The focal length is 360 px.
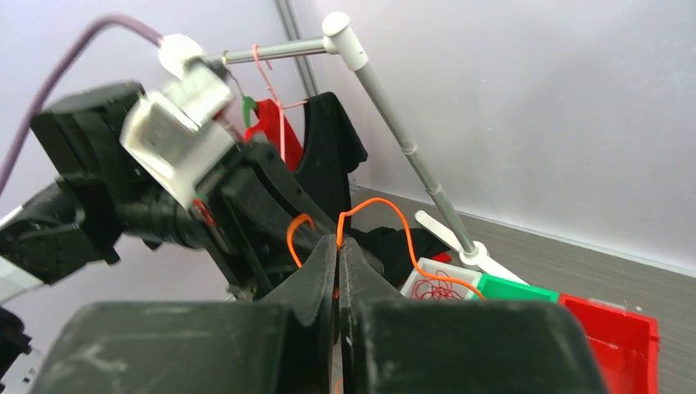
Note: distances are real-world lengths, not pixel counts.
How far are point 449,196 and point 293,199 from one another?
0.741 metres

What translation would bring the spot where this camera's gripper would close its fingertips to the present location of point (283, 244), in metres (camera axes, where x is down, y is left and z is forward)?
(0.010, 0.036, 0.082)

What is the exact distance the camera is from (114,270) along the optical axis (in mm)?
735

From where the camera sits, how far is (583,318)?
0.555 metres

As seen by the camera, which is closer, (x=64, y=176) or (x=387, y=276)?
(x=64, y=176)

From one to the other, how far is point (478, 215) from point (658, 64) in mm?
450

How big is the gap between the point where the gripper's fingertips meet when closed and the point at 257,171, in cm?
9.8

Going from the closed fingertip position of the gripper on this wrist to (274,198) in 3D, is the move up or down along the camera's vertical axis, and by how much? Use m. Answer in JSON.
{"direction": "up", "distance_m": 0.020}

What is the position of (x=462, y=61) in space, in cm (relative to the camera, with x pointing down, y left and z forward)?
(-26.9, -22.8, 67.7)

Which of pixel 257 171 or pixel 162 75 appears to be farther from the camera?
pixel 162 75

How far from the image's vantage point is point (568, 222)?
2.400ft

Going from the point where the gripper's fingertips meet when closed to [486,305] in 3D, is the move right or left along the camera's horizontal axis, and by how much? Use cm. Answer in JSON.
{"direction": "right", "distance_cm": 1.7}

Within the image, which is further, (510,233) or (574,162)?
(510,233)

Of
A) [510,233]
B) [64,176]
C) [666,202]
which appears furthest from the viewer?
[510,233]

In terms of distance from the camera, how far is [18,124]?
1.817 ft

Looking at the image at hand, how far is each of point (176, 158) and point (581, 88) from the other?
0.633 m

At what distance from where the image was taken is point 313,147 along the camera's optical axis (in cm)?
65.5

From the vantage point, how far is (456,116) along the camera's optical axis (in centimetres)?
75.7

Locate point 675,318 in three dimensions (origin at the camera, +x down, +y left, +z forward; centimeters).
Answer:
(18.7, -52.8, 56.1)

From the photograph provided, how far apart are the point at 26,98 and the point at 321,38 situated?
19.53 inches

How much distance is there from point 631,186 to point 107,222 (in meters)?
0.766

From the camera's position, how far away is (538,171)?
70.8cm

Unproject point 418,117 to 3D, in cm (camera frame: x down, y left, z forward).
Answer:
(-19.6, -17.4, 83.0)

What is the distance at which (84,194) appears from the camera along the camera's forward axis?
255 mm

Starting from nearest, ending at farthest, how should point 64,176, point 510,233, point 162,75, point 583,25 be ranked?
point 64,176 → point 583,25 → point 162,75 → point 510,233

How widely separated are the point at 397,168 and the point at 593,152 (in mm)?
459

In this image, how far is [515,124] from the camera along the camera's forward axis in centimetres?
68.2
